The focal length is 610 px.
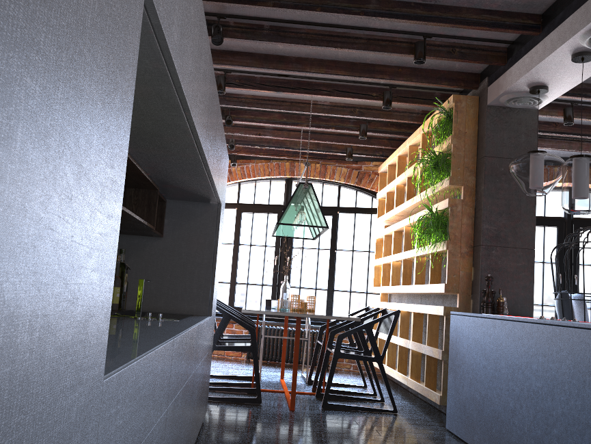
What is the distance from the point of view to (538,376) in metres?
3.04

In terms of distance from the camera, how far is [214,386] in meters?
5.49

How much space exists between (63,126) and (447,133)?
4.51 m

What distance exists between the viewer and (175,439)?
226 cm

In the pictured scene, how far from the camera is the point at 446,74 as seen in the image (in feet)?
15.9

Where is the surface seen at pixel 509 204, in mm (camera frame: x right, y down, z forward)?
(1597, -128, 4567)

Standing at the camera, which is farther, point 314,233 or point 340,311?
point 340,311

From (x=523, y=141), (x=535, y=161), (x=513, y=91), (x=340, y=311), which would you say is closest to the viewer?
(x=535, y=161)

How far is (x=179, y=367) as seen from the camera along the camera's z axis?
2.18 metres

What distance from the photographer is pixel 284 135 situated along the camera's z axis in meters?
6.80

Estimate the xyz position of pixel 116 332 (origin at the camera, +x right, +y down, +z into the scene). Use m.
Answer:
(-0.59, 0.36, 1.98)

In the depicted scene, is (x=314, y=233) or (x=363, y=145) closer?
(x=314, y=233)

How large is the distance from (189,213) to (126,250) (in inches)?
18.3

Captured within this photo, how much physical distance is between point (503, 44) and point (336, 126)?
7.49ft

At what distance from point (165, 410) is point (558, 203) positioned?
147 feet

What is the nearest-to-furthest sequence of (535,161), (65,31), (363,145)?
(65,31)
(535,161)
(363,145)

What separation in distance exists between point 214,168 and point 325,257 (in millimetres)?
42340

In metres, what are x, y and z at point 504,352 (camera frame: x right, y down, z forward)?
(1.18, 0.74, 3.46)

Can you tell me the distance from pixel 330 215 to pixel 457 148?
10.8 ft

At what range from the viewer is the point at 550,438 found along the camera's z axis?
9.46 feet

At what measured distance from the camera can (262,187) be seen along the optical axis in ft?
150

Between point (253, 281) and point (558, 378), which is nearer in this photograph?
point (558, 378)

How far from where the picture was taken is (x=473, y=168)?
4.73m
